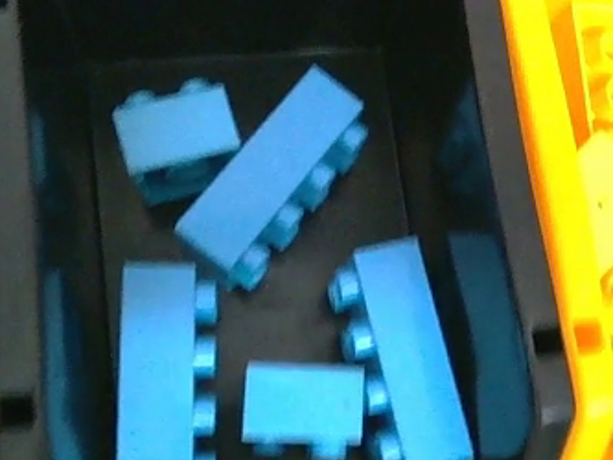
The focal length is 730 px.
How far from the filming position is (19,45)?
6.38 inches

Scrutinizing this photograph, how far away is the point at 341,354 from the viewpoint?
0.740 feet

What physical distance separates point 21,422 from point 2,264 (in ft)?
0.104

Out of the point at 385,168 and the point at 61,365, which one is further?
the point at 385,168

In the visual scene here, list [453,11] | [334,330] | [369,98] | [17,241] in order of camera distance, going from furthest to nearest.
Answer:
[369,98]
[334,330]
[453,11]
[17,241]

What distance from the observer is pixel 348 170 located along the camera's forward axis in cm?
24.1

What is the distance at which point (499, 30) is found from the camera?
0.175 m

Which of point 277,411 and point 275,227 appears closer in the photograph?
point 277,411

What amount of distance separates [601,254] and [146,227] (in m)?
0.138

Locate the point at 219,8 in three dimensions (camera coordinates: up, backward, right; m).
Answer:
(0.065, -0.221, -0.025)

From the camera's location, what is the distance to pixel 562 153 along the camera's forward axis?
0.166 m

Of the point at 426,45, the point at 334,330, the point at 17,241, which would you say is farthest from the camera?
the point at 334,330

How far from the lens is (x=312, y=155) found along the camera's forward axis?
20.9 centimetres

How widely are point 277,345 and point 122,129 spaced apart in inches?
3.06

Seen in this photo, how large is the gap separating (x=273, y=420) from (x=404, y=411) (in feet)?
0.116

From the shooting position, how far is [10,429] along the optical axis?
141mm

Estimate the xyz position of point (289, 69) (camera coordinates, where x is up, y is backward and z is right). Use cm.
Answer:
(5.3, -24.6, -0.5)

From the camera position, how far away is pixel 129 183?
23.3 centimetres

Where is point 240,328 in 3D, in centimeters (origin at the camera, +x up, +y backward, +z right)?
(-3.1, -22.5, -2.0)

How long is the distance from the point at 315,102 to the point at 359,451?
10.5cm

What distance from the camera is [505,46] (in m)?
0.174

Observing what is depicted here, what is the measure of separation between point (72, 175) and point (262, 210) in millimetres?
50

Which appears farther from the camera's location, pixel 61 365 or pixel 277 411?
pixel 277 411
